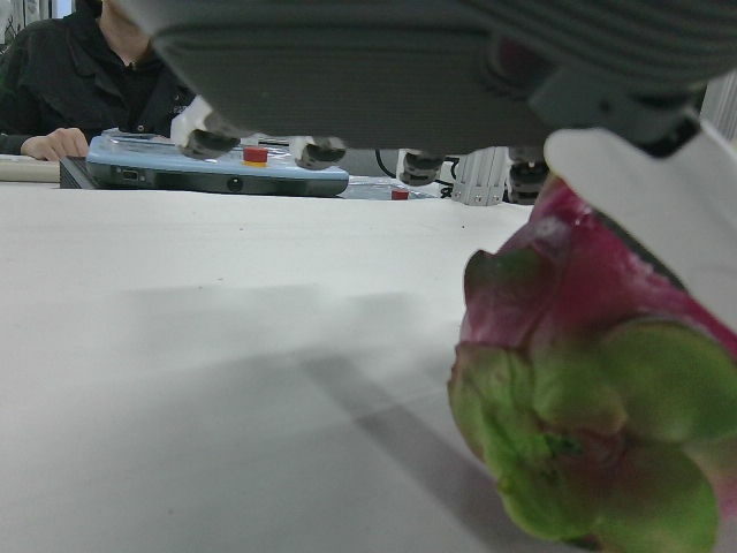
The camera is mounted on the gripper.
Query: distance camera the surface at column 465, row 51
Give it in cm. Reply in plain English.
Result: The surface at column 465, row 51 sits 8.2cm from the camera.
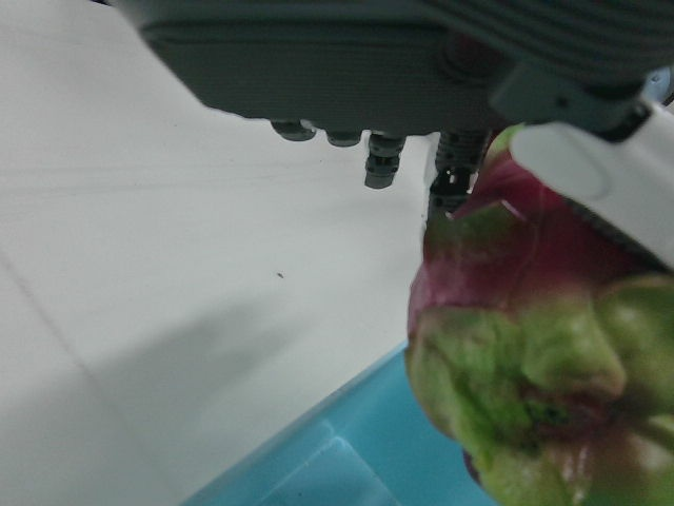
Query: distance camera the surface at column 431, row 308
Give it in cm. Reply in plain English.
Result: The surface at column 431, row 308 sits 12.1cm from the camera.
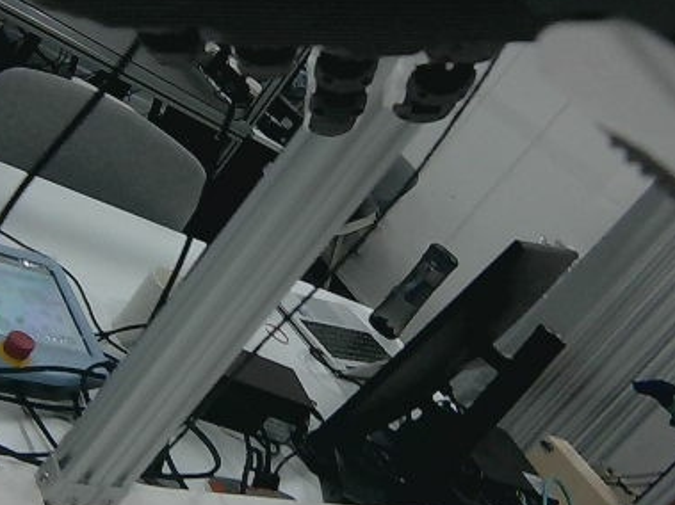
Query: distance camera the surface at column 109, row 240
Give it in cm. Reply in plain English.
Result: The surface at column 109, row 240 sits 125.4cm from the camera.
